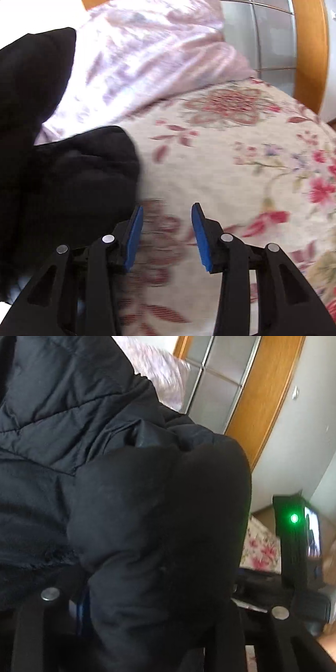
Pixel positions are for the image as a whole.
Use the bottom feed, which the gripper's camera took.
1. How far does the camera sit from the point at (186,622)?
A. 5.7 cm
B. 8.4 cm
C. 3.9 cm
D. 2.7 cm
B
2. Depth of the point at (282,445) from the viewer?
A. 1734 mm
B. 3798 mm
A
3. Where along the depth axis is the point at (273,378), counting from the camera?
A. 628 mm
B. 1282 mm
B
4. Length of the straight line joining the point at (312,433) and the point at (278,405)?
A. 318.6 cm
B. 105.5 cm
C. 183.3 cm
B
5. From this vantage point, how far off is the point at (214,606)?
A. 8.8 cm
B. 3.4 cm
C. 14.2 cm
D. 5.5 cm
A
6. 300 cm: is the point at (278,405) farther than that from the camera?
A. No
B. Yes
A
